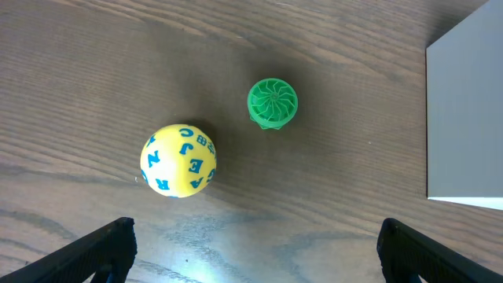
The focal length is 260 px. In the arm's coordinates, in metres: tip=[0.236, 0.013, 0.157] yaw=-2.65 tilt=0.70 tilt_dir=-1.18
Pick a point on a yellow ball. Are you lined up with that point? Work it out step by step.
Yellow ball: pixel (178, 153)
Going straight down, the gripper lands at: (238, 214)
Error right in the image ≈ -0.050 m
Error up in the image ≈ 0.049 m
Image right, in the arm's axes = (cos(yaw), sin(yaw)) = (cos(-2.65), sin(-2.65)) = (-0.882, -0.472)
Image up, in the arm's axes = (-sin(yaw), cos(yaw)) = (0.472, -0.882)
Move = error right × image right + error up × image up = -0.050 × (-0.882, -0.472) + 0.049 × (0.472, -0.882) = (0.067, -0.020) m
New position = tip + move = (0.236, 0.013) + (0.067, -0.020) = (0.303, -0.007) m
Length of the move = √(0.067² + (-0.020)²) = 0.070 m
Lined up (within 0.02 m)? 0.070 ≥ 0.02, so no
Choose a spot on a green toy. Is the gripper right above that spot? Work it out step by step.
Green toy: pixel (271, 95)
Going straight down, the gripper lands at: (238, 214)
Error right in the image ≈ 0.031 m
Error up in the image ≈ 0.117 m
Image right, in the arm's axes = (cos(yaw), sin(yaw)) = (cos(-2.65), sin(-2.65)) = (-0.882, -0.472)
Image up, in the arm's axes = (-sin(yaw), cos(yaw)) = (0.472, -0.882)
Move = error right × image right + error up × image up = 0.031 × (-0.882, -0.472) + 0.117 × (0.472, -0.882) = (0.028, -0.118) m
New position = tip + move = (0.236, 0.013) + (0.028, -0.118) = (0.264, -0.105) m
Length of the move = √(0.028² + (-0.118)²) = 0.121 m
Lined up (within 0.02 m)? 0.121 ≥ 0.02, so no
